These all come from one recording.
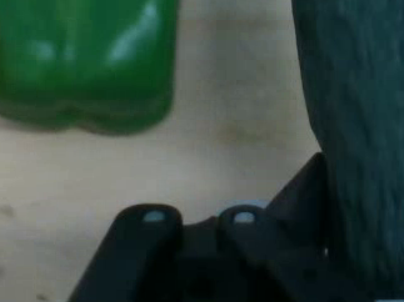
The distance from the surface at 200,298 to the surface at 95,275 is 3 cm.
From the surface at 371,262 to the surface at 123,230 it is 5 cm.
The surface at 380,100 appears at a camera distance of 16 cm.
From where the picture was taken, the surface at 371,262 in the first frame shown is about 16 cm away.
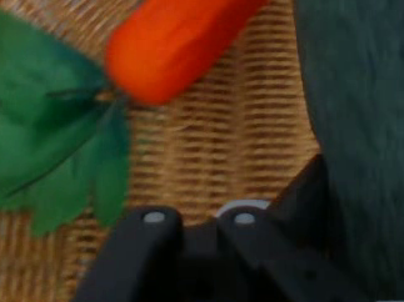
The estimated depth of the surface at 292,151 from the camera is 33 cm.
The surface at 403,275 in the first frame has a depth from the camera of 15 cm.
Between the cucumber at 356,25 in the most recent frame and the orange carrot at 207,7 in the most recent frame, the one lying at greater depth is the orange carrot.
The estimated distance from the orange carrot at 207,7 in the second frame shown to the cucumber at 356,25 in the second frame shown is 18 cm.
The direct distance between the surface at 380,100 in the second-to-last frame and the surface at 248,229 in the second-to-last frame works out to 4 cm.
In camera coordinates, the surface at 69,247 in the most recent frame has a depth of 34 cm.
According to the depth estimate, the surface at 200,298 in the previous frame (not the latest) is 15 cm from the camera.
